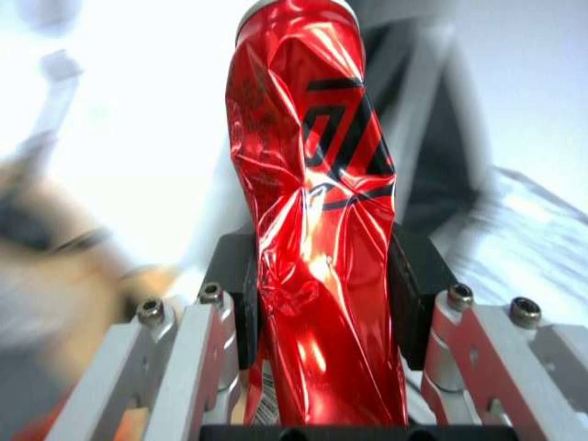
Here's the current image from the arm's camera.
Prompt: Guess how far the spot at (212,143) is from the lens. Give it in centimeters. Format: JSON
Response: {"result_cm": 60.5}

Prompt: What distance is the spot at (120,130) from the camera at, in centimeters? Format: JSON
Response: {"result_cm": 69.6}

Prompt: How far off is the spot at (165,64) from whoever took this picture, in centimeters? Format: JSON
Response: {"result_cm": 64.2}

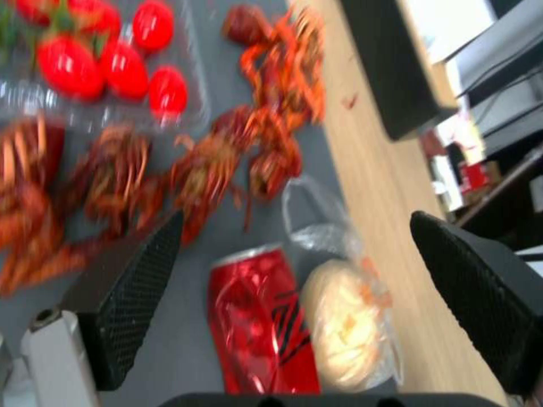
Prompt: Guess how far the spot at (491,340) is from the lens. Give it in centimeters. Format: JSON
Response: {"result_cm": 8.0}

Prompt: What distance is the spot at (430,25) from the camera at, in centimeters? Format: JSON
Response: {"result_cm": 36.1}

Prompt: How far off is the spot at (382,145) from whoever took this picture, in centimeters? Format: JSON
Response: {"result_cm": 40.8}

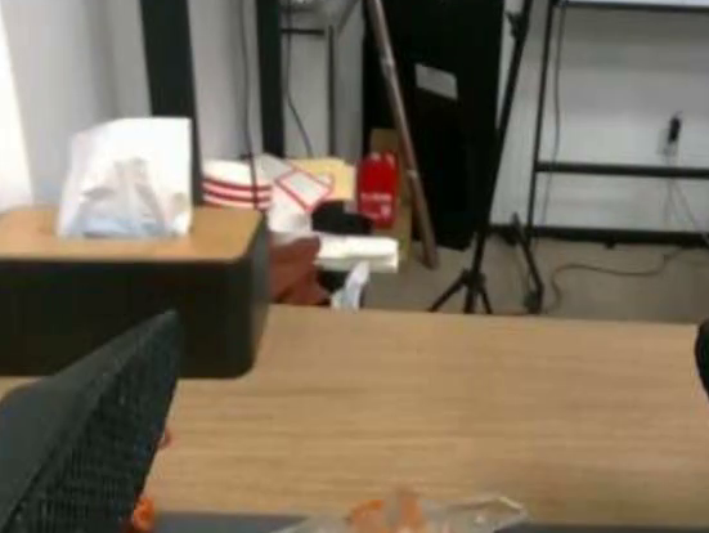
Prompt: Guess how far the spot at (25,236) is from the lens. Give it in centimeters. Format: JSON
Response: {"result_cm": 50.1}

Prompt: What distance is the spot at (276,138) from the camera at, in centimeters? Format: JSON
Response: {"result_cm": 123.9}

Prompt: How far off is the spot at (315,348) from whoever took this picture, in centimeters? Format: JSON
Response: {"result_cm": 53.3}

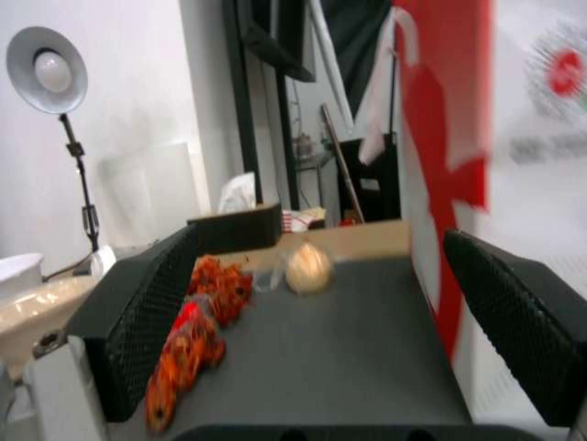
Prompt: Guess how far the spot at (247,344) is from the lens. Give it in centimeters. Format: JSON
Response: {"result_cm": 38.1}

Prompt: What distance is the spot at (235,381) from the camera at, in centimeters? Format: JSON
Response: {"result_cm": 32.2}

Prompt: How far off is the spot at (401,263) from whoever took this picture, in centimeters? Format: JSON
Response: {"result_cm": 49.4}

